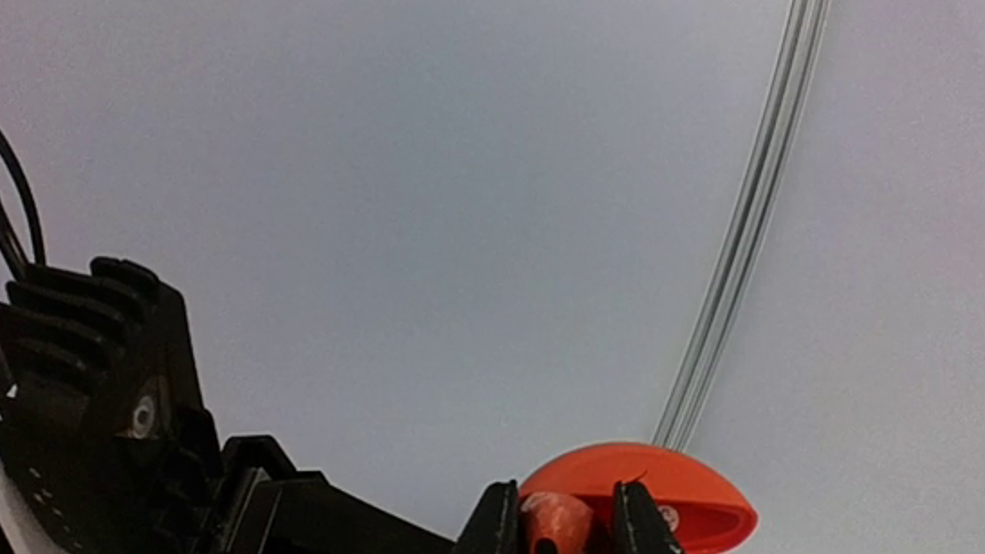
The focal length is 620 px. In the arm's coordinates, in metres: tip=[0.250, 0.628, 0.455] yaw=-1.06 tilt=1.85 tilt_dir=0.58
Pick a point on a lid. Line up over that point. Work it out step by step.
Lid: at (711, 518)
Where the gripper would land: (563, 508)
Offset right in the image ≈ 0.031 m
Offset up in the image ≈ 0.011 m
Image right, in the arm's axes = (cos(yaw), sin(yaw)) = (cos(-1.06), sin(-1.06)) = (0.489, -0.872)
Image up, in the arm's axes = (-sin(yaw), cos(yaw)) = (0.872, 0.489)
Move = offset right × image right + offset up × image up = 0.031 × (0.489, -0.872) + 0.011 × (0.872, 0.489) = (0.025, -0.022) m
Goal = tip + move = (0.250, 0.628) + (0.025, -0.022) = (0.275, 0.606) m
Distance to move = √(0.025² + (-0.022)²) = 0.033 m
Lined up before the move (within 0.02 m)? 0.033 ≥ 0.02, so no
